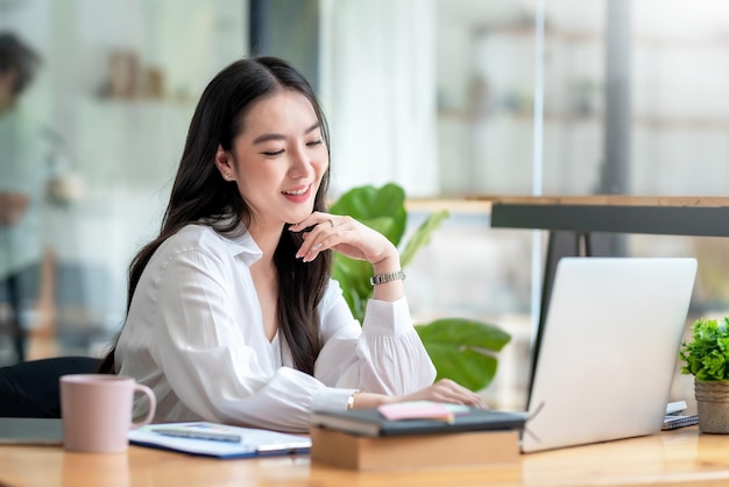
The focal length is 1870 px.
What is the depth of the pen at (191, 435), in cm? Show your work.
Edges: (151, 430), (241, 439)
Actual span parallel to the image plane ≈ 11.6 cm
Span in pixels = √((241 - 151)² + (439 - 430)²) = 90 px
Depth = focal length × actual span / span in pixels = 1870 × 11.6 / 90 = 241.0 cm
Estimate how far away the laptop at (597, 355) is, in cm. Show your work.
Edges: (694, 259), (524, 452)
Actual span parallel to the image plane ≈ 33.6 cm
Span in pixels = √((694 - 524)² + (452 - 259)²) = 257 px
Depth = focal length × actual span / span in pixels = 1870 × 33.6 / 257 = 244.5 cm
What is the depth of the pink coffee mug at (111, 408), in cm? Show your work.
Edges: (61, 413), (155, 413)
Actual span parallel to the image plane ≈ 11.6 cm
Span in pixels = 155 - 61 = 94 px
Depth = focal length × actual span / span in pixels = 1870 × 11.6 / 94 = 230.8 cm
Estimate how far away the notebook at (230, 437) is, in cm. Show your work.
Edges: (131, 430), (307, 452)
Actual span parallel to the image plane ≈ 22.5 cm
Span in pixels = √((307 - 131)² + (452 - 430)²) = 177 px
Depth = focal length × actual span / span in pixels = 1870 × 22.5 / 177 = 237.7 cm
